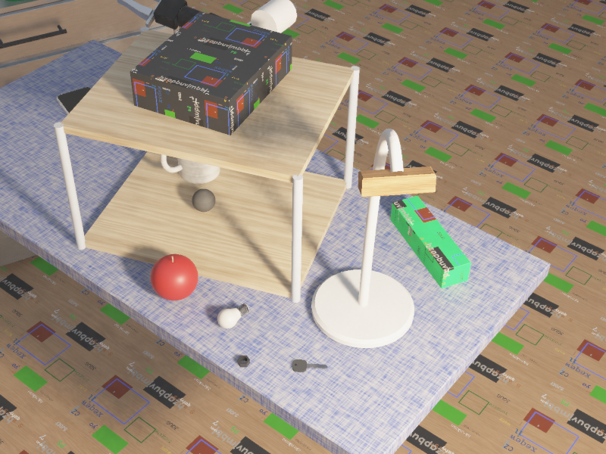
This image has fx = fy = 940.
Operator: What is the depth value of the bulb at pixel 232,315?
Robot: 1.40 m
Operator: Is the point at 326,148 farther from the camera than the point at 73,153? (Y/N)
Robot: Y
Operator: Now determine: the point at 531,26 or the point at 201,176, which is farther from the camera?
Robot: The point at 531,26
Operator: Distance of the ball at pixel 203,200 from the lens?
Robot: 1.57 m
